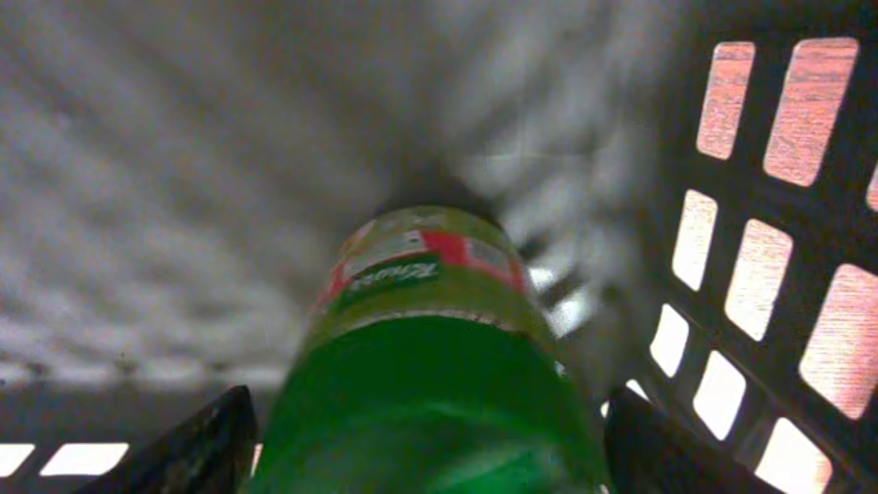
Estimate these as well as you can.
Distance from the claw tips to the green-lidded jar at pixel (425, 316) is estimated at 0.9 inches.
